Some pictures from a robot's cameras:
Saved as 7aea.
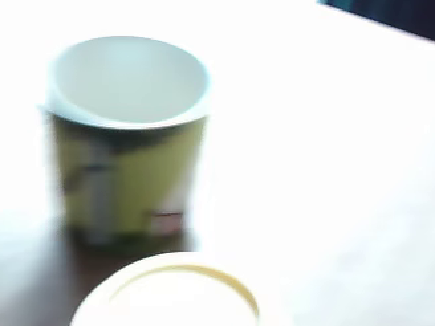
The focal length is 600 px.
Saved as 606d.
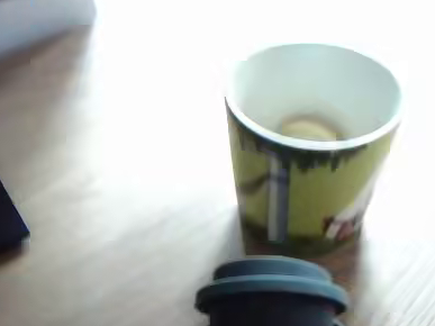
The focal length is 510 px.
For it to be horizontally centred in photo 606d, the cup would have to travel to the left.
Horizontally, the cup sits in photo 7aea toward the left.
